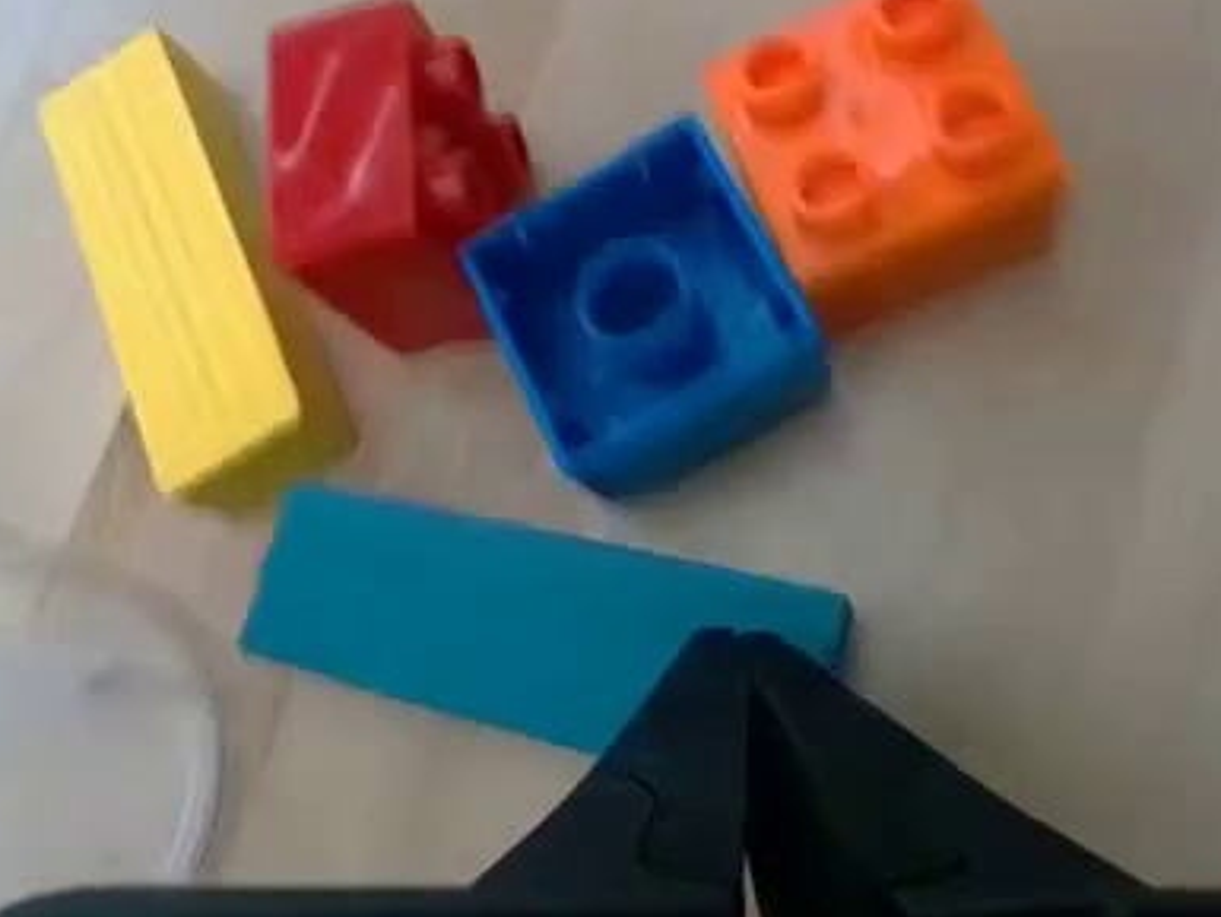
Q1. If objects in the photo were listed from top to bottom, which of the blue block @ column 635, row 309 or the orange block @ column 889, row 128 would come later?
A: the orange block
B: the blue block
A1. B

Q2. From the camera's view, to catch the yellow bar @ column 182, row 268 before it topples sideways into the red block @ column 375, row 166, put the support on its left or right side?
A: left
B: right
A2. B

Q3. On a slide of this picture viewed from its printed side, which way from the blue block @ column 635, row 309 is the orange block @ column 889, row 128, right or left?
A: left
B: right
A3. B

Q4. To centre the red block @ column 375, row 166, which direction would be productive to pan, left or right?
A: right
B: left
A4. B

